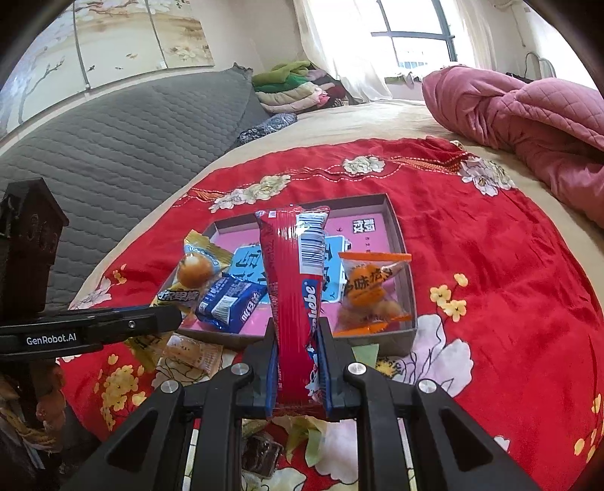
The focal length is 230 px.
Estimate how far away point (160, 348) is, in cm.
14.4
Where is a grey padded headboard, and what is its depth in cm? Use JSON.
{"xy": [120, 152], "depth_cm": 58.6}
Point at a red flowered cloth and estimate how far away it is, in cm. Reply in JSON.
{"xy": [485, 287], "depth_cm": 18.7}
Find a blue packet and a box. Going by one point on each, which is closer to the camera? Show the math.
Blue packet: at (229, 302), depth ≈ 23.1 cm
Box: at (365, 220), depth ≈ 31.7 cm
Depths: 23.1 < 31.7
Closer: blue packet
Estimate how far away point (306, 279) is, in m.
0.097
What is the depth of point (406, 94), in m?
1.923
